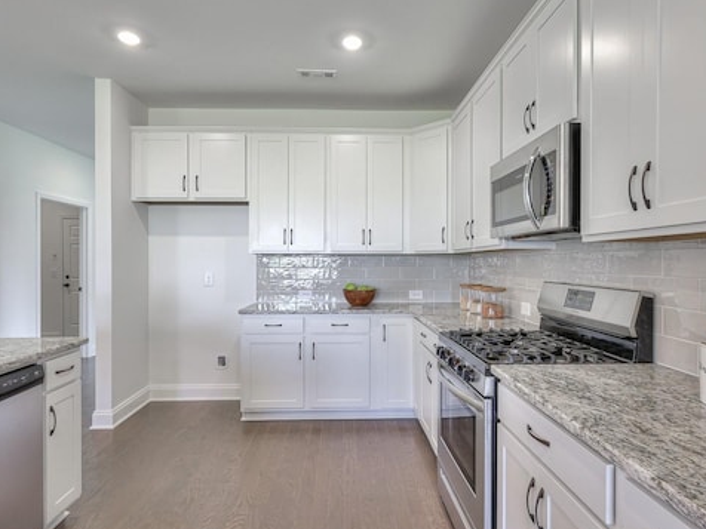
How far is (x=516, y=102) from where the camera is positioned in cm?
218

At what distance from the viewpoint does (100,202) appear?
3406mm

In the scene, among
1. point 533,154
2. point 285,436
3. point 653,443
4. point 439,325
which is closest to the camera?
point 653,443

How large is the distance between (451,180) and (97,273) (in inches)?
113

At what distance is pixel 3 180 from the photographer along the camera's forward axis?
15.1ft

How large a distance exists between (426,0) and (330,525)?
2801 millimetres

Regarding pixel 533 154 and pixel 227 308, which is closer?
pixel 533 154

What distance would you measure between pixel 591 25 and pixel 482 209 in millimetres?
1328

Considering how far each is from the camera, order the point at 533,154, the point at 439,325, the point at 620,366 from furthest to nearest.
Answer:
the point at 439,325
the point at 533,154
the point at 620,366

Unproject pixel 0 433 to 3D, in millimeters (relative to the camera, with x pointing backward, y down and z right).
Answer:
(-1658, 641, -1330)

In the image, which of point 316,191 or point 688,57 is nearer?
point 688,57

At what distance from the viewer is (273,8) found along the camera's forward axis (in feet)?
8.17

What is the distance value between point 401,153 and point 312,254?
1.18 m

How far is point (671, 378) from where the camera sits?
1.38 meters

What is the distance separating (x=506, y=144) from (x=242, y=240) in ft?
8.56

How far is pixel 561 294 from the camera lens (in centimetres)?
218

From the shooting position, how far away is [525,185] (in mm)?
1856

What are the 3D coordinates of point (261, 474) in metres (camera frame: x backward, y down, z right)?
(-2.61, 1.28, -0.55)

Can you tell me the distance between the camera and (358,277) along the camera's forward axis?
13.2 feet

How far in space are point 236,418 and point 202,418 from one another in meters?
0.28

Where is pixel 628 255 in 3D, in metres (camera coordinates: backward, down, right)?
(-1.79, -0.04, 1.16)

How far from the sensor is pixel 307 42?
285cm

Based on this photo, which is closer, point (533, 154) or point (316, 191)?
point (533, 154)
